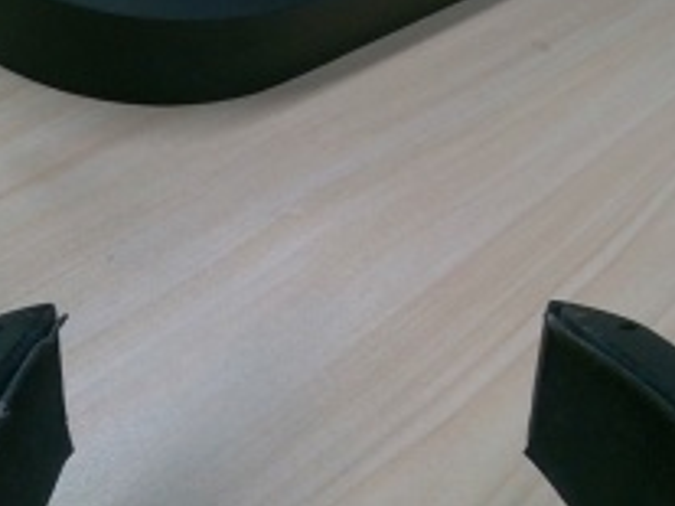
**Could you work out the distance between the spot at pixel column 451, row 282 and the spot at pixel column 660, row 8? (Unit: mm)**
174

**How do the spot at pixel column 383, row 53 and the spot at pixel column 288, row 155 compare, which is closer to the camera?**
spot at pixel column 288, row 155

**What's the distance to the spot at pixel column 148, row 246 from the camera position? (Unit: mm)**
172

